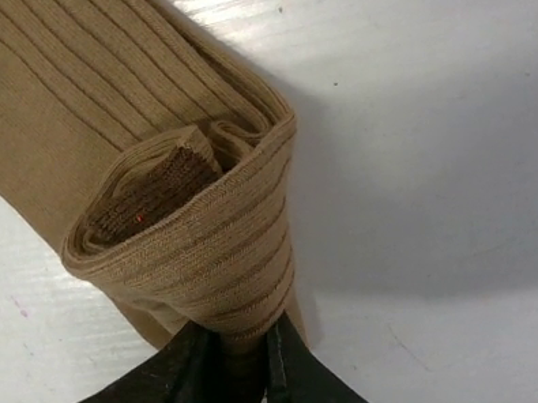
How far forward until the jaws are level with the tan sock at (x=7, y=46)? 4.8 cm
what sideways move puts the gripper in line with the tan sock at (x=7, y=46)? left 6.1 cm
